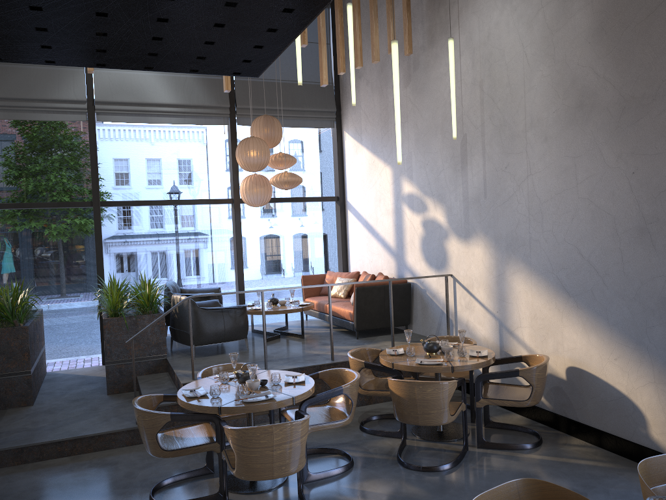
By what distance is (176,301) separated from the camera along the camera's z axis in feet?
23.2

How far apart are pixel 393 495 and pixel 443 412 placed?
0.76m

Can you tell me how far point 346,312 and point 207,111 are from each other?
3837 millimetres

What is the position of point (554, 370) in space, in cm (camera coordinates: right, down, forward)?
(210, 114, 547)

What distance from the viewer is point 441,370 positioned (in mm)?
5016

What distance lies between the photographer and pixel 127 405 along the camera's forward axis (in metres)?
6.31

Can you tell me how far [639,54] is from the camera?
14.6ft

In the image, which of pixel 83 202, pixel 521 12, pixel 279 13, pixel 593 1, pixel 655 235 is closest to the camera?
pixel 279 13

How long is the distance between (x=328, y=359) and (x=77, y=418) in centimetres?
268

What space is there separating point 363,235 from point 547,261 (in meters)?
4.08

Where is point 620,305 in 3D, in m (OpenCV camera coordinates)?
(2.36, 0.46, 4.74)

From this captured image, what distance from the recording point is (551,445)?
5.08 m

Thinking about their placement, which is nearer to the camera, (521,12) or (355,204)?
(521,12)

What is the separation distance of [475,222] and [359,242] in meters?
3.13

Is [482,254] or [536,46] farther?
[482,254]

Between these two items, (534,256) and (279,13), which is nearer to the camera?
(279,13)

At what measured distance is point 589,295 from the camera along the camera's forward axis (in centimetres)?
503

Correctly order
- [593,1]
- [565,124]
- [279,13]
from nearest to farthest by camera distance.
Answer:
[279,13], [593,1], [565,124]

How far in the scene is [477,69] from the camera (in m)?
6.32

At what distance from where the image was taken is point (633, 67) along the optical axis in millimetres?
4502

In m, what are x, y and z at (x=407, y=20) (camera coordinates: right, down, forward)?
(0.92, -2.83, 7.13)

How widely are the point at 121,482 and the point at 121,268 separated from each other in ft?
71.0

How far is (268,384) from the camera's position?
469cm
